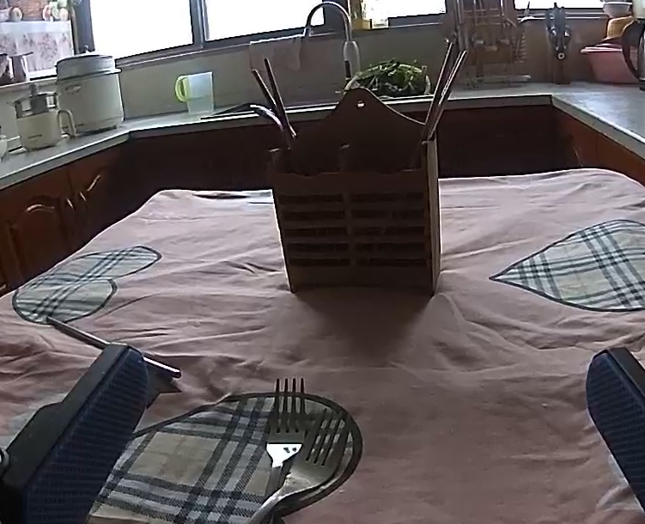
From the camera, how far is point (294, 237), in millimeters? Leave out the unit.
498
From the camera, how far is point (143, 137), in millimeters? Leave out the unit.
1742
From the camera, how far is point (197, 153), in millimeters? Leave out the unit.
1717
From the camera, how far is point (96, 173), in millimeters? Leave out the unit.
1588
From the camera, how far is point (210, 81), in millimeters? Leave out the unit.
2003
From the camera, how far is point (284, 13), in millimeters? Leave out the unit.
2199
